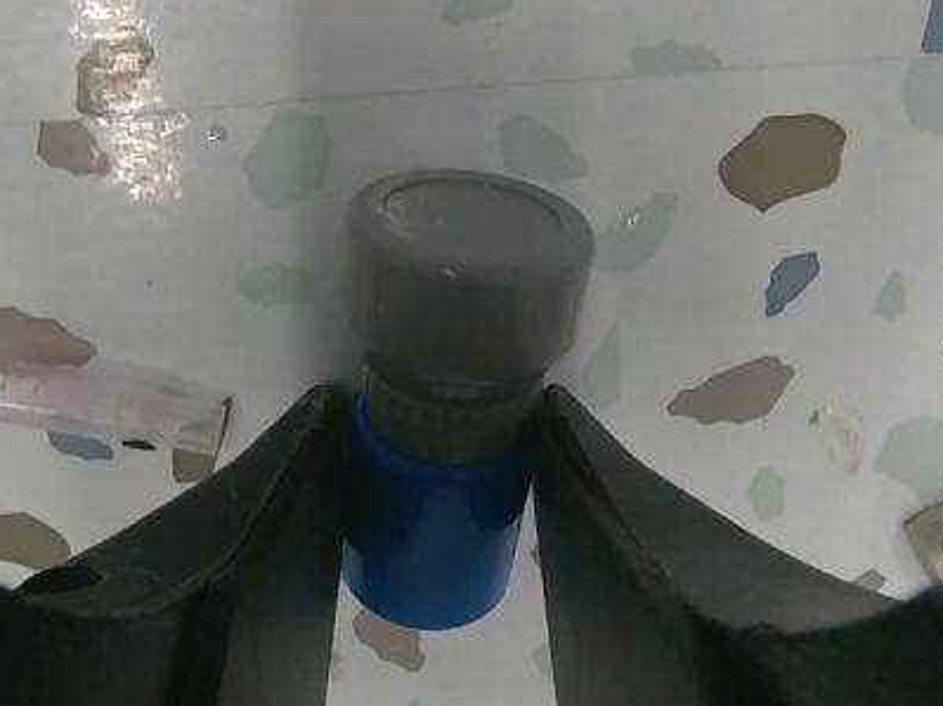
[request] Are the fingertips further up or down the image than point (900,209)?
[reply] Down.
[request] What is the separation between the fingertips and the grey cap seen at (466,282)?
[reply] Approximately 1.6 inches.
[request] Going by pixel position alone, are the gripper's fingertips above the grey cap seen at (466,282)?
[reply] No.
